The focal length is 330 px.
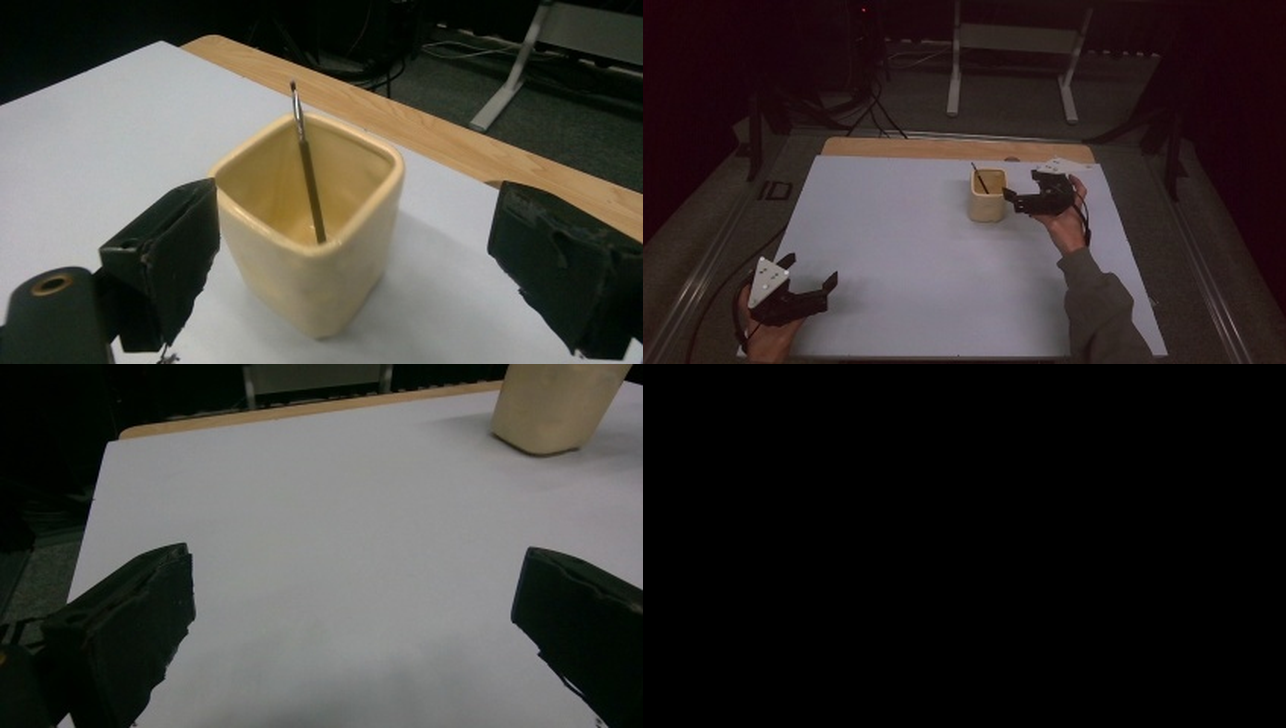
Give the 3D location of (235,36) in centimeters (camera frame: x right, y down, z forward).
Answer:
(-37.9, -65.0, 146.4)

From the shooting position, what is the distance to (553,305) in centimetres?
7.3

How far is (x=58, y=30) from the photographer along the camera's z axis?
77.8cm

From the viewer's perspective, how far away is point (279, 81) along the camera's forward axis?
47.8cm

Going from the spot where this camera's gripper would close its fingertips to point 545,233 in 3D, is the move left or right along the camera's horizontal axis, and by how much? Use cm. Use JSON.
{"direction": "right", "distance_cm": 4.2}

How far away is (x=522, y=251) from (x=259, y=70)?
48.3 cm

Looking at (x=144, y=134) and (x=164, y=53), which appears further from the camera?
(x=164, y=53)

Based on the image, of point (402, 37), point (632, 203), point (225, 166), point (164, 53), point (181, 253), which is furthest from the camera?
point (402, 37)

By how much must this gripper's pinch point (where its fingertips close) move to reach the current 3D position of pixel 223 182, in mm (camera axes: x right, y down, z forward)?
(-60, -6, 60)

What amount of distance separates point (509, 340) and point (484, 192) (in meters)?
0.13

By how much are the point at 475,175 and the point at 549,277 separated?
11.44 inches

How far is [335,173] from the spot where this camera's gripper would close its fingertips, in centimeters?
10.4

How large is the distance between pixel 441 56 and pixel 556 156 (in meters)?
0.85

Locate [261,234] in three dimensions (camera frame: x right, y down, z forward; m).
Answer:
(-0.026, 0.023, 0.142)

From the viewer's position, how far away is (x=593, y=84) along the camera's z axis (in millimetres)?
1525

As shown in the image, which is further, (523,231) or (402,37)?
(402,37)

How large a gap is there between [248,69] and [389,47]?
1274mm

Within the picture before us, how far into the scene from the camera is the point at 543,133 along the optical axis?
1.35 metres

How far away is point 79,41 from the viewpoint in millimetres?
828

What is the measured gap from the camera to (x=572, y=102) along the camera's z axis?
4.877ft

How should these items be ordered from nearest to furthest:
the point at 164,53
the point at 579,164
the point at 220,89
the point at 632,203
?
the point at 632,203
the point at 220,89
the point at 164,53
the point at 579,164

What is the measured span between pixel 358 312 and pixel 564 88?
1.83 m

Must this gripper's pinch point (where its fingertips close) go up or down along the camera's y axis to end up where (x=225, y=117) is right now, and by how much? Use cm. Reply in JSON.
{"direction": "up", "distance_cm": 8.2}

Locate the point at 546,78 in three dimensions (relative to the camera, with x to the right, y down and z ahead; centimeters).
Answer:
(109.9, -50.3, 159.2)

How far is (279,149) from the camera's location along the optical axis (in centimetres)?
20.0

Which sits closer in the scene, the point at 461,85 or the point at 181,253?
the point at 181,253

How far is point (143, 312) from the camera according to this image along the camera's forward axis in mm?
64
